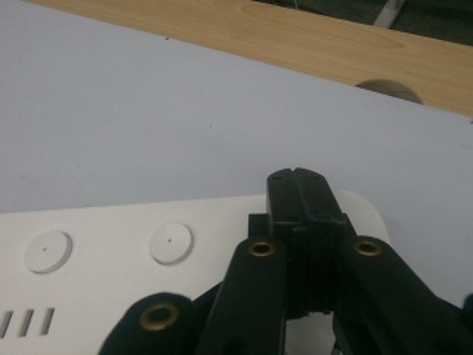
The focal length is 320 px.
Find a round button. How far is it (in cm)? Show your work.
Location: (172, 237)
Edges: (150, 243), (192, 243)
Size in pixels = 192 − 150 = 42 px
Actual size ≈ 1.5 cm
Distance = focal length × actual size ÷ size in pixels = 320 × 1.5 ÷ 42 = 11.4 cm
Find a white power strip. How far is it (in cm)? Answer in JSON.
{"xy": [50, 269], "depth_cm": 10.6}
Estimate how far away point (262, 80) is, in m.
0.200
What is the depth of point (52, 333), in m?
0.095
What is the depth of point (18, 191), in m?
0.163
